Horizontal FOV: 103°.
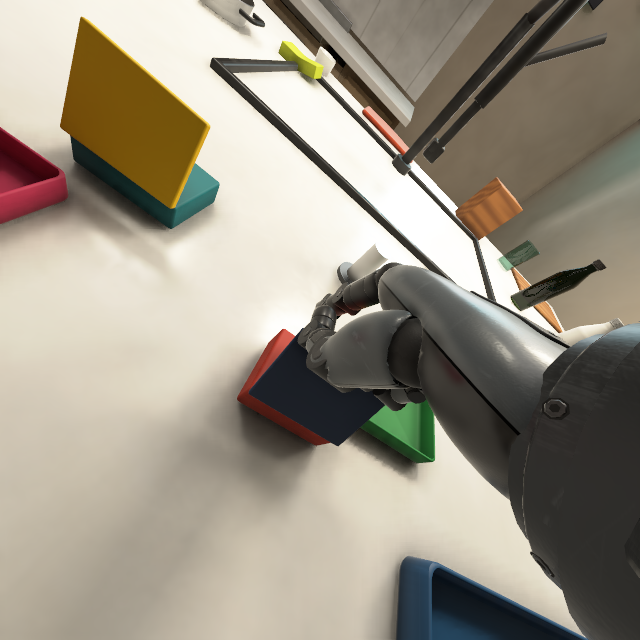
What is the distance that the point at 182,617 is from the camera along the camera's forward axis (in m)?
0.146

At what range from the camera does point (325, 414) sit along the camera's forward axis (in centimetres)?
19.8

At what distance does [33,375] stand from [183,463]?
10.8 centimetres

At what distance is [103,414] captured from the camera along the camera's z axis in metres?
0.167

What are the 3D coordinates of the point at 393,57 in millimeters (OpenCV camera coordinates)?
(623, -2226, 2137)

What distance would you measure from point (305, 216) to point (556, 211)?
3.152 metres

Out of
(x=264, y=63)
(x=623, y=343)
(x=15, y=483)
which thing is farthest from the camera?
(x=264, y=63)

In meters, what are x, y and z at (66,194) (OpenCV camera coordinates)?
(-0.213, -0.105, 0.211)

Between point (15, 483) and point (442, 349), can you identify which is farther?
point (15, 483)

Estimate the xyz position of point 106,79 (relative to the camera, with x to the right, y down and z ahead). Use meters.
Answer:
(-0.161, -0.182, 0.191)

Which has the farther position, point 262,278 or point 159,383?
point 262,278

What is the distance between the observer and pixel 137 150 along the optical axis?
0.694 feet

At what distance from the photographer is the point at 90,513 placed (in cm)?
14.5

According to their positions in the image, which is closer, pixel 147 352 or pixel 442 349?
pixel 442 349

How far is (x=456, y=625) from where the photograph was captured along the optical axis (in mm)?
231

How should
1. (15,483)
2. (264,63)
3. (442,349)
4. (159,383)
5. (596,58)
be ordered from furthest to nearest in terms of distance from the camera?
(596,58), (264,63), (159,383), (15,483), (442,349)

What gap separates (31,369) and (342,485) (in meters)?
0.250

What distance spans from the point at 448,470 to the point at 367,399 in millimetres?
232

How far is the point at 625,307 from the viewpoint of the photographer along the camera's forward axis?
1.513 metres

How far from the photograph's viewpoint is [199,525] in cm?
16.8

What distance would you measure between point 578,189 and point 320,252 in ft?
10.820

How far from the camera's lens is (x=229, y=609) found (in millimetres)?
158

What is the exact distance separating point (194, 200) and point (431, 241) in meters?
0.663
